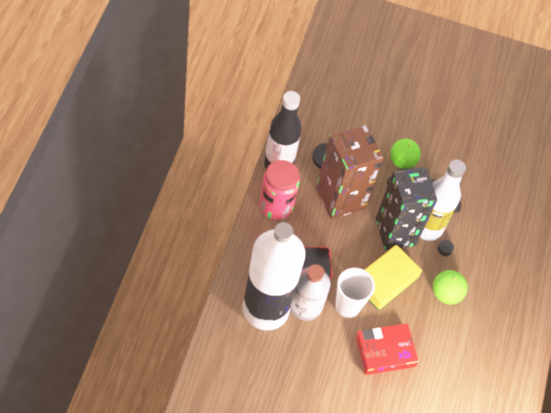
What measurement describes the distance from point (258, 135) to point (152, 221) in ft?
1.41

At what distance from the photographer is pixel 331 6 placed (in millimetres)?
2347

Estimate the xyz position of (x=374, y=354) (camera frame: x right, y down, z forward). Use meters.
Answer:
(0.180, 0.269, 1.917)

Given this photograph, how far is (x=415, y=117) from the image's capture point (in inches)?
87.45

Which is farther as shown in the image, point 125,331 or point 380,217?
point 125,331

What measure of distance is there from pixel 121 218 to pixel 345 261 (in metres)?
0.77

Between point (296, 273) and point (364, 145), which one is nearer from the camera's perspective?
point (296, 273)

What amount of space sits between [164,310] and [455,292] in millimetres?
1090

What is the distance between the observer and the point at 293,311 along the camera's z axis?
77.31 inches

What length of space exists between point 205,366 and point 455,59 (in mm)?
900

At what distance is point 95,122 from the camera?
2.06 meters

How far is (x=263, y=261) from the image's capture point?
1742 mm

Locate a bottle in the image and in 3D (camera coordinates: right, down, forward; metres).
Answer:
(310, 292), at (0.062, 0.154, 1.875)

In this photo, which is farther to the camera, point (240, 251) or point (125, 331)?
point (125, 331)

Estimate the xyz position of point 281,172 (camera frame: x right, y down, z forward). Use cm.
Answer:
(1.1, -6.4, 197.4)

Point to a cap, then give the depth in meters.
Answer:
(445, 248), 2.057 meters

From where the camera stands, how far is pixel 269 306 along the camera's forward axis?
1.86 meters

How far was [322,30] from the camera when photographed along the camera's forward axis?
231.1cm

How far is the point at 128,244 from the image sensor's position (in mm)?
2802
